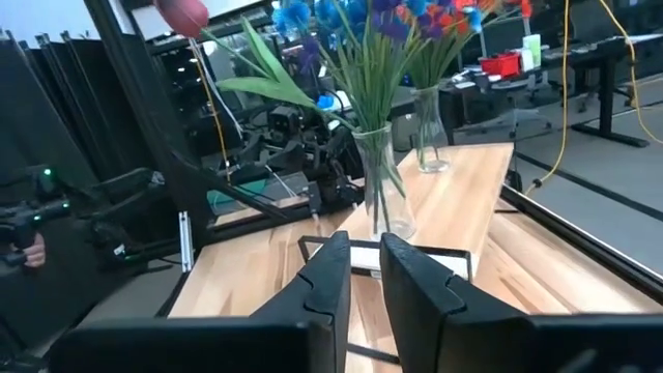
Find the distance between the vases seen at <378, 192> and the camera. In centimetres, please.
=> 40.0 cm
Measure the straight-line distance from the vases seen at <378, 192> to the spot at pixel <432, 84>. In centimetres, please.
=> 24.3 cm
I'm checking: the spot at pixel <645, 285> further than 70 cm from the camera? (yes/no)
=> No
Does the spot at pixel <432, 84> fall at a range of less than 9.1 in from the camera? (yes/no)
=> No
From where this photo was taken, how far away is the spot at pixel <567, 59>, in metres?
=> 2.355 m
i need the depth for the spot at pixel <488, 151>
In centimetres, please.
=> 60.2 cm
